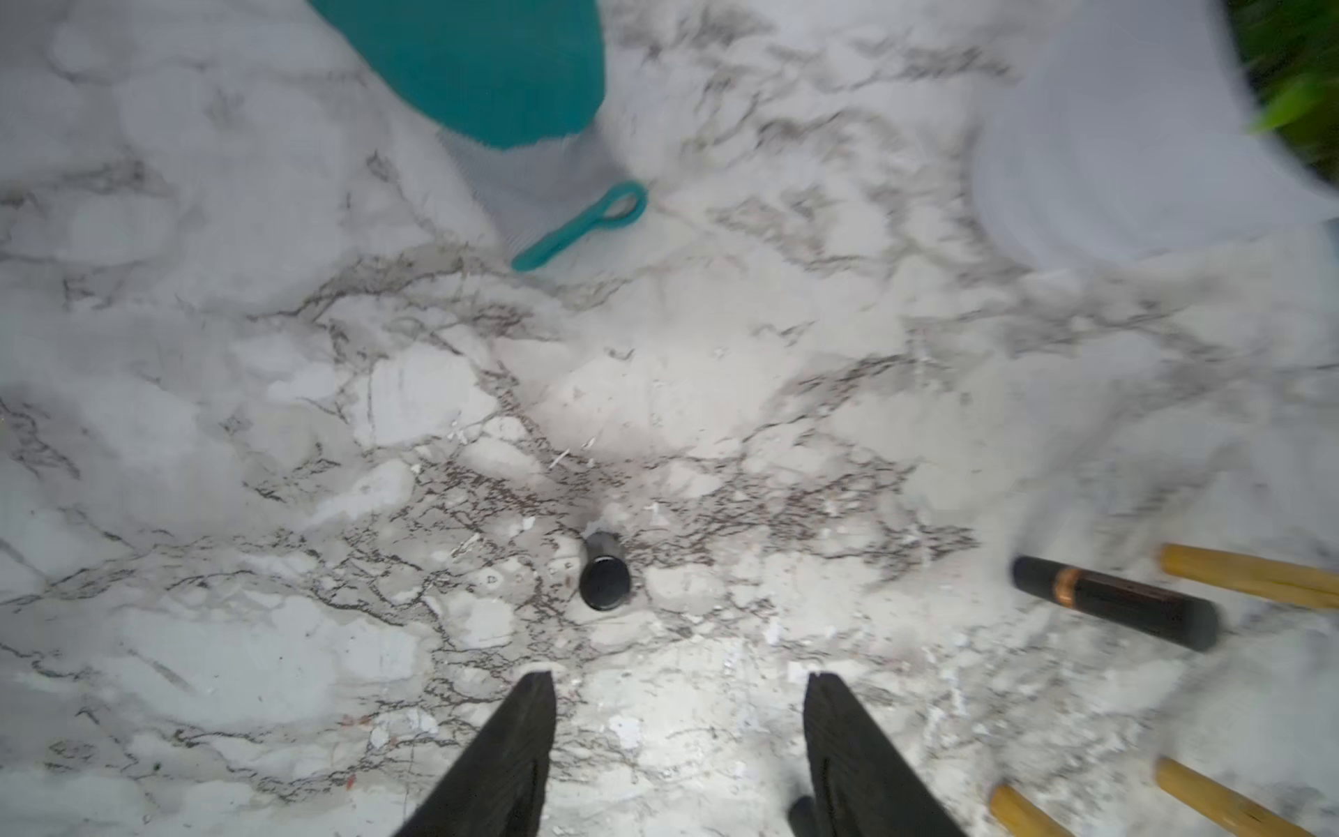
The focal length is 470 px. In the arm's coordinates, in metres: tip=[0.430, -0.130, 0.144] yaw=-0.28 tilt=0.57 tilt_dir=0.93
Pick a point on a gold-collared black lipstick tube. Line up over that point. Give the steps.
Gold-collared black lipstick tube: pixel (1178, 617)
Going straight down, the gripper lands at: (627, 585)
Error right in the picture ~ 0.224 m
Error up in the picture ~ -0.018 m
Picture right, in the arm's axes = (cos(yaw), sin(yaw)) = (cos(-0.28), sin(-0.28)) = (0.961, -0.276)
Picture up, in the arm's axes = (-sin(yaw), cos(yaw)) = (0.276, 0.961)
Move = error right * picture right + error up * picture up = 0.224 * (0.961, -0.276) + (-0.018) * (0.276, 0.961) = (0.210, -0.079) m
Goal = tip + move = (0.430, -0.130) + (0.210, -0.079) = (0.640, -0.209) m
Length of the move = sqrt(0.210**2 + (-0.079)**2) = 0.224 m
Lined up before moving (within 0.02 m)? 0.224 >= 0.02, so no
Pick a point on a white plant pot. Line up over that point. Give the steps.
White plant pot: pixel (1123, 167)
Going straight down, the gripper lands at: (627, 585)
Error right in the picture ~ 0.180 m
Error up in the picture ~ 0.145 m
Picture right, in the arm's axes = (cos(yaw), sin(yaw)) = (cos(-0.28), sin(-0.28)) = (0.961, -0.276)
Picture up, in the arm's axes = (-sin(yaw), cos(yaw)) = (0.276, 0.961)
Move = error right * picture right + error up * picture up = 0.180 * (0.961, -0.276) + 0.145 * (0.276, 0.961) = (0.213, 0.090) m
Goal = tip + move = (0.430, -0.130) + (0.213, 0.090) = (0.643, -0.040) m
Length of the move = sqrt(0.213**2 + 0.090**2) = 0.231 m
Lined up before moving (within 0.02 m)? 0.231 >= 0.02, so no
